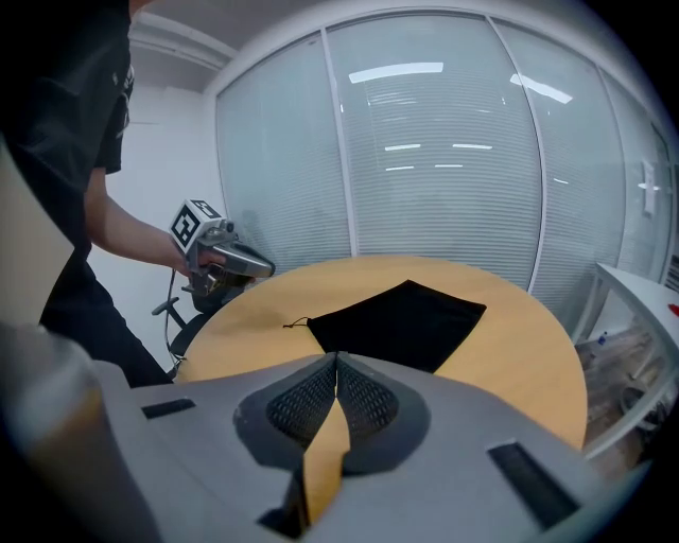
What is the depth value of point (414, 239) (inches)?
31.4
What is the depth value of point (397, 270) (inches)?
24.2
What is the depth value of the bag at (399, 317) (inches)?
13.1
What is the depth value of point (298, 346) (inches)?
11.5
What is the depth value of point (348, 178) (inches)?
30.9
